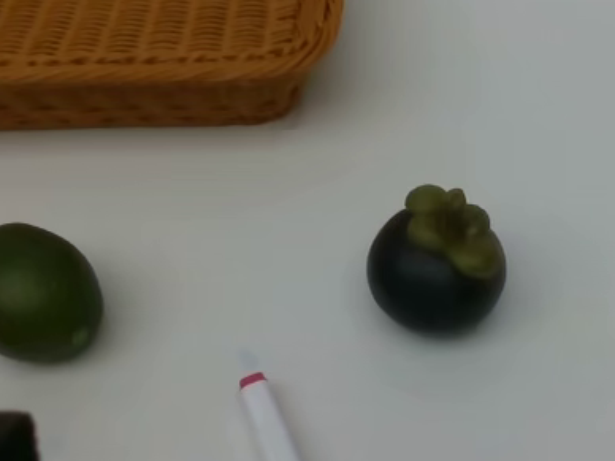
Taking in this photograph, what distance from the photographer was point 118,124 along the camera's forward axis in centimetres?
54.6

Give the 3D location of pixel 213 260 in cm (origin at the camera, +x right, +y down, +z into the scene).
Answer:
(-4.7, 1.5, 48.1)

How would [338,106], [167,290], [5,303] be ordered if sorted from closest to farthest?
[5,303], [167,290], [338,106]

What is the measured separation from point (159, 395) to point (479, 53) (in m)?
0.276

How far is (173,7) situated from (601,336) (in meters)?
0.349

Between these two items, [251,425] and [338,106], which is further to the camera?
[338,106]

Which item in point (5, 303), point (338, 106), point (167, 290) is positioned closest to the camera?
point (5, 303)

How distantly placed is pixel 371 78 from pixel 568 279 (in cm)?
17.9

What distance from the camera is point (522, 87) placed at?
537 millimetres

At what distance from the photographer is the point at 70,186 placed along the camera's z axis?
0.525 meters

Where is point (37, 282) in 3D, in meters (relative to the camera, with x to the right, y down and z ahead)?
(-0.114, 0.022, 0.417)

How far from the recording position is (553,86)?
1.752 ft

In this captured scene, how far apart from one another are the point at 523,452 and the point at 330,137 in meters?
0.211

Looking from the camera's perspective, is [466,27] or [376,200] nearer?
[376,200]

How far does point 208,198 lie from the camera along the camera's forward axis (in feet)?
1.667

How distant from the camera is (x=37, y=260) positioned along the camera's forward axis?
422 millimetres

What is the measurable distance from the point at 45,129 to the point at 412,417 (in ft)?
0.912

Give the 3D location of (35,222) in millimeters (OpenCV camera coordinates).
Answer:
(-141, -4, 511)

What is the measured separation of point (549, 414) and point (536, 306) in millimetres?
56

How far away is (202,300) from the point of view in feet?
1.526

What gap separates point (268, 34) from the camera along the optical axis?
0.591 metres

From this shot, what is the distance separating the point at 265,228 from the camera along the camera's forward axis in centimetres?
49.0
